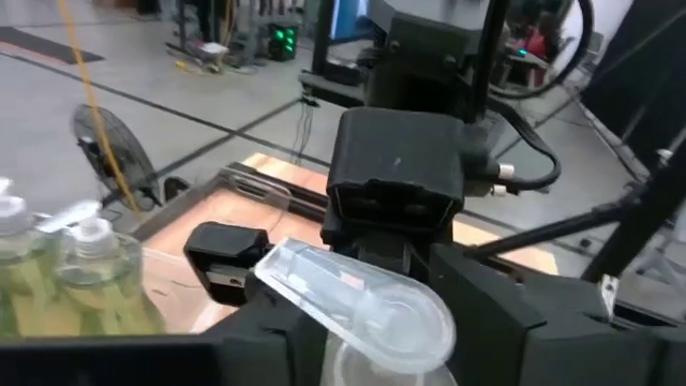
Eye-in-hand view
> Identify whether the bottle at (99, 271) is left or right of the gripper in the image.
Left
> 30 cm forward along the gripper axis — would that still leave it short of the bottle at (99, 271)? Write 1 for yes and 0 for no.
0
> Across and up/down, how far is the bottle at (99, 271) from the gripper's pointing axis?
Left by 21.2 cm, then down by 9.8 cm
